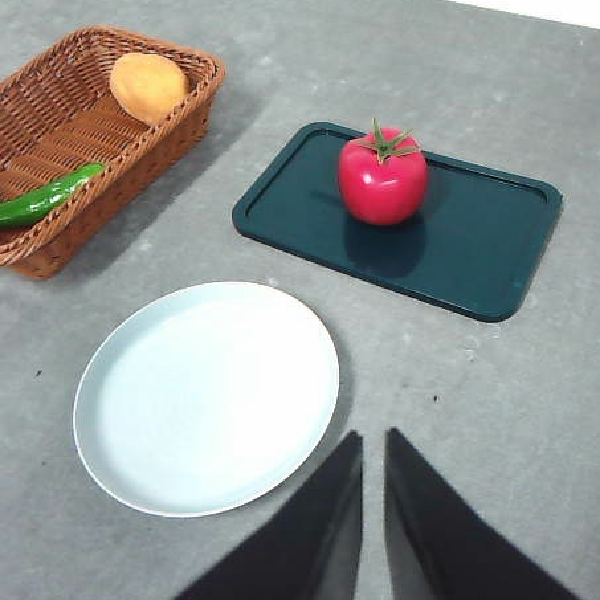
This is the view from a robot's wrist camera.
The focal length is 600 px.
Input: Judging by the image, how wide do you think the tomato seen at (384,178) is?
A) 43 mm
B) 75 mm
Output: B)
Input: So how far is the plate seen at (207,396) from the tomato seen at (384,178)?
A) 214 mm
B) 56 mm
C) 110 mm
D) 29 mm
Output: A)
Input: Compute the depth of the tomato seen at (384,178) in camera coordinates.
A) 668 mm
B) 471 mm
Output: B)
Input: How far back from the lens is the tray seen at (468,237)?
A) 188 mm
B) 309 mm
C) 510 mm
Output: C)
